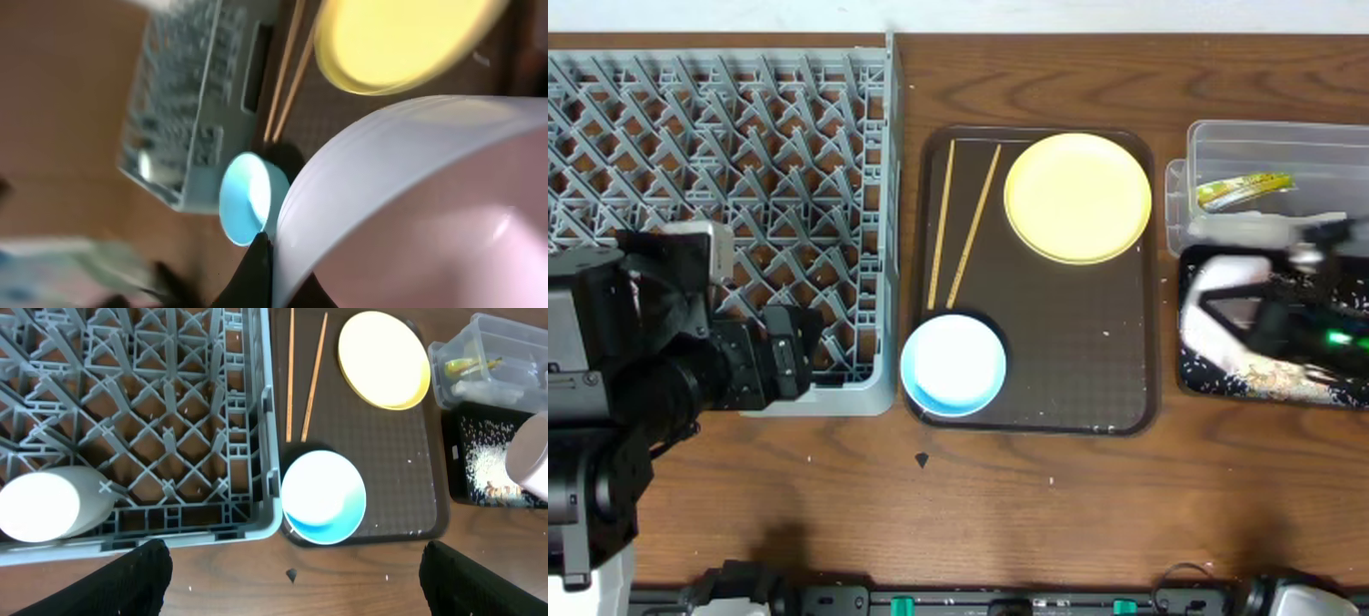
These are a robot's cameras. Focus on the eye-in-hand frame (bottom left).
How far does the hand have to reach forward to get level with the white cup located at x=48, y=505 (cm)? 12.5
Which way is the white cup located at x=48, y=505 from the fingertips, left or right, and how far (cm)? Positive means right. -19.9
